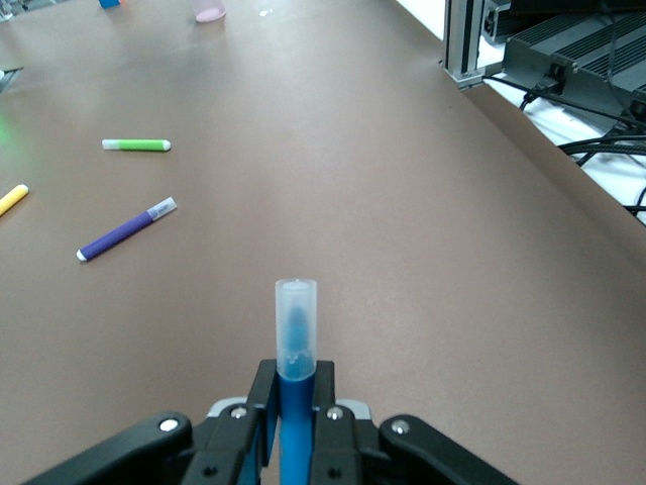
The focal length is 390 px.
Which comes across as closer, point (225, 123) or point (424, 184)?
point (424, 184)

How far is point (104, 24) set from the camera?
113.4 centimetres

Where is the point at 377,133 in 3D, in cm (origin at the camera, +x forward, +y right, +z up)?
(54.1, 7.2, 15.3)

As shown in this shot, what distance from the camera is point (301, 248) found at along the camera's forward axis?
42.7cm

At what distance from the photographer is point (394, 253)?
0.40 meters

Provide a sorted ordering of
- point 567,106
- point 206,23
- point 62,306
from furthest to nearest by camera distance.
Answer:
point 206,23 > point 567,106 > point 62,306

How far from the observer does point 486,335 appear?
32.7 centimetres

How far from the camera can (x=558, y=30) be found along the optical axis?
54.2cm

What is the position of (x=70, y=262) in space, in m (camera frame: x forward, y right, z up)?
(0.481, -0.317, -0.022)

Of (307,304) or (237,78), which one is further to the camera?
(237,78)

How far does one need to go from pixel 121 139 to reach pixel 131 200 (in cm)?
16.0

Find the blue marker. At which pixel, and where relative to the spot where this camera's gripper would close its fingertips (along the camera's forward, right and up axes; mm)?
[297,333], offset (-21, 1, 27)

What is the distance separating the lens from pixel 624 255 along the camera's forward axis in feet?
1.16

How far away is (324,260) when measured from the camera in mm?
411

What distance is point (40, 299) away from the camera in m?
0.45

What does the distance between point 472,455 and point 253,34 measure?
949 mm

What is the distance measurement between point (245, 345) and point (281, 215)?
6.57 inches

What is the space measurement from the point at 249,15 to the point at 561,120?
0.79 meters
